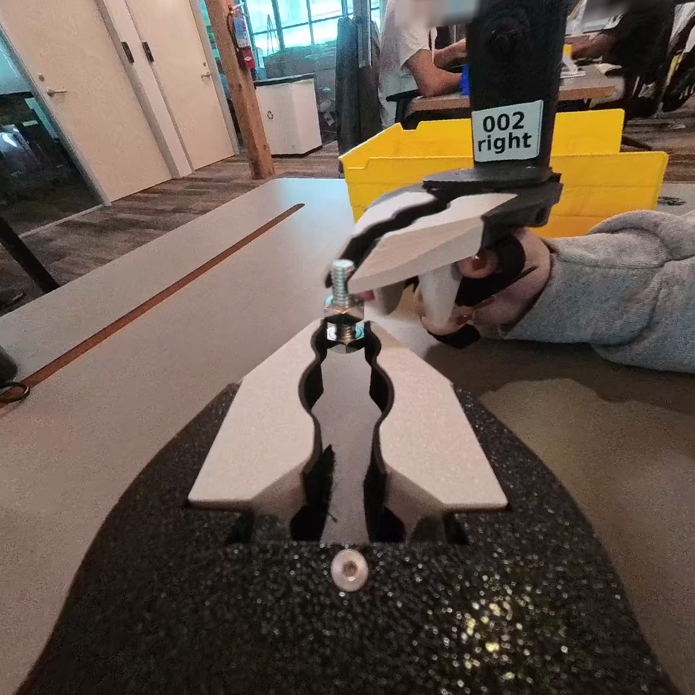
Q: Work out how far the hex nut at (x=342, y=308) is from the camera's viewpoint. Roughly is fine. Say it as you would aloud.
A: thirteen centimetres
Q: how far away is the silver bolt at (x=342, y=273) from the camera in this shot
Roughly is fine. Say it as you would aloud.
A: twelve centimetres
Q: The grey table at (x=156, y=385) — depth? Roughly is fine. Say it as you would aloud.
A: twenty-five centimetres
Q: Pixel (x=653, y=36): less than 90 centimetres from camera? Return a boolean.
A: false
Q: Has pixel (x=627, y=312) got more than 9 centimetres of space between it and the camera? Return a boolean.
A: true
Q: What's the range from the camera to pixel (x=292, y=118)? Roughly is fine. Say it as you would aloud.
A: three hundred eighty-four centimetres
Q: Q: distance between the grey table at (x=156, y=385) and pixel (x=627, y=312)? Roughly is fine. Say it as you would aloud.
A: thirty-five centimetres
